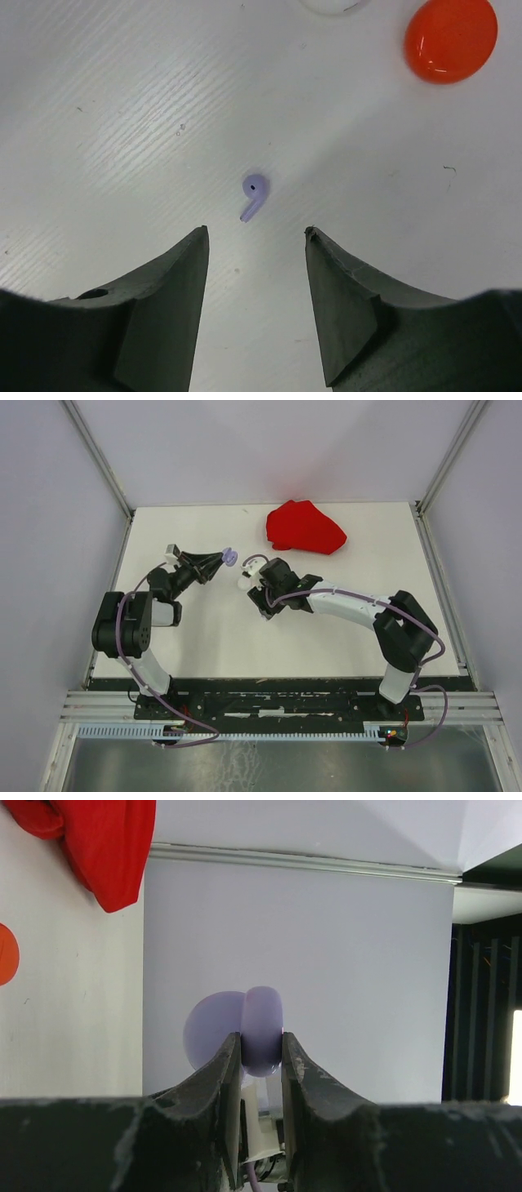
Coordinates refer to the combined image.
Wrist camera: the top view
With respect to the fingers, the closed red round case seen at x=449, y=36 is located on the right.
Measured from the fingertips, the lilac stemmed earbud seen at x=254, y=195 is 2 inches away.
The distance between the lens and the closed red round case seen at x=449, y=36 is 7 inches.
